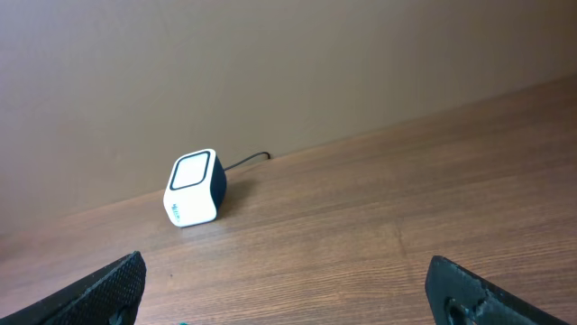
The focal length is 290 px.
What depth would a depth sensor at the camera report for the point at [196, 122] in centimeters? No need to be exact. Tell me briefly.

The point at [196, 122] sits about 62 cm away.

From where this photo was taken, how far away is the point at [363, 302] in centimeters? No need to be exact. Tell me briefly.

About 28 cm.

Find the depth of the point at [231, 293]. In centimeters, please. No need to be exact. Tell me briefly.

The camera is 34 cm from the point at [231, 293].

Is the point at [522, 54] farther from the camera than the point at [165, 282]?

yes

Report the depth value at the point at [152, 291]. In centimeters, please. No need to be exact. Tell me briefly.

It's roughly 39 cm from the lens.

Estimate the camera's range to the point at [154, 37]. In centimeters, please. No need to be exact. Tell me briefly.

55 cm, roughly.

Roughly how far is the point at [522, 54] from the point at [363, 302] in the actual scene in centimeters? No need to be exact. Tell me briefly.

About 55 cm, straight-line.

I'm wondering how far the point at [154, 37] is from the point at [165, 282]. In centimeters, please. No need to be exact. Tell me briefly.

It's about 43 cm.

